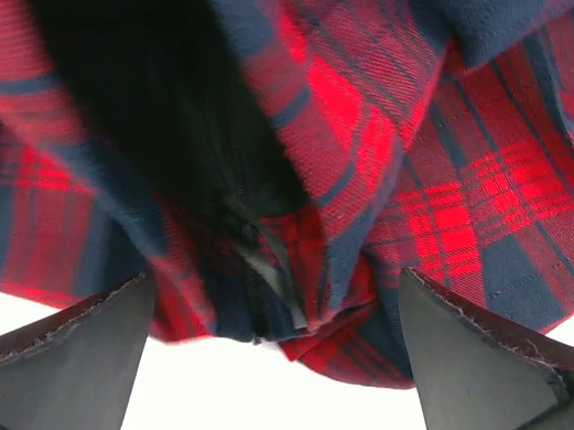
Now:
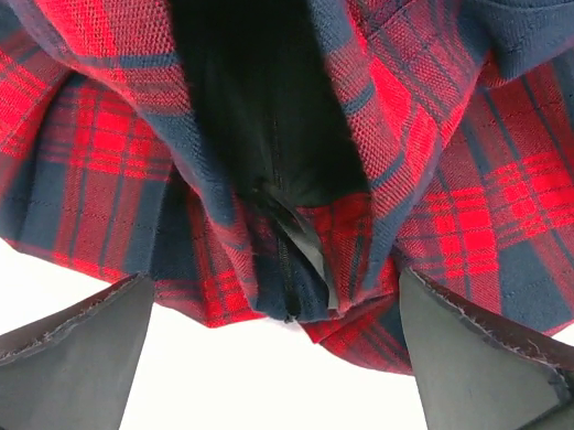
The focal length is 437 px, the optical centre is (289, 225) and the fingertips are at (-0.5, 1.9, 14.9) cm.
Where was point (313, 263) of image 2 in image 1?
[270, 283]
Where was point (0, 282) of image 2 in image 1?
out of view
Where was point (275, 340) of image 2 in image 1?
[253, 357]
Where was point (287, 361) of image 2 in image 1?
[265, 379]
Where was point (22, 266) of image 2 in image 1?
out of view
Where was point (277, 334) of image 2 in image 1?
[253, 352]
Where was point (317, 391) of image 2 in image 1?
[299, 410]
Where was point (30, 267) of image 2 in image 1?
out of view
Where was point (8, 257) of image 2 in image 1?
out of view
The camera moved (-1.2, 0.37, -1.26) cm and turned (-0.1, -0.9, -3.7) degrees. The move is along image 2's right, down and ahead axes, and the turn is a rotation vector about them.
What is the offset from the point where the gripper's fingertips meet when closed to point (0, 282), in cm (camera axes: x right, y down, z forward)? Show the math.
Same point in image 1: out of view, so can't triangulate
Depth by eye ≈ 22.2 cm
Right of the camera ≈ -14.9 cm
Down from the camera ≈ 2.9 cm
From the fingertips = (right, down, depth) - fingertips = (-14.9, 2.9, 22.2) - (-0.5, 1.9, 14.9) = (-14.4, 1.0, 7.3) cm
If I closed now, would that point be between the fingertips? no
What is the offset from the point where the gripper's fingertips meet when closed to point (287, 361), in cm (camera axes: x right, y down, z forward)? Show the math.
Same point in image 1: (265, 379)
Lens distortion: small
Without the rotation = (265, 379) rotated by (0.1, 0.9, 3.7) degrees = (262, 376)
Shift in x = 262 - 287 = -25 px
Pixels from centre = 262 - 289 = -27 px
Depth = (focal length × move right - pixels from centre × move ahead) / shift = (437 × (-1.2) - (-27) × (-1.26)) / (-25) = (-524.4 - 34.02) / (-25) = -558.42 / (-25) = 22.3 cm
Right of the camera = (x - centre x) × depth / focal length = (287 - 289) × 22.3 / 437 = -0.1 cm
Down from the camera = (y - centre y) × depth / focal length = (361 - 225) × 22.3 / 437 = 6.9 cm
From the fingertips = (right, down, depth) - fingertips = (-0.1, 6.9, 22.3) - (-0.5, 1.9, 14.9) = (0.4, 5.0, 7.4) cm
If I closed now, would that point be between the fingertips? no
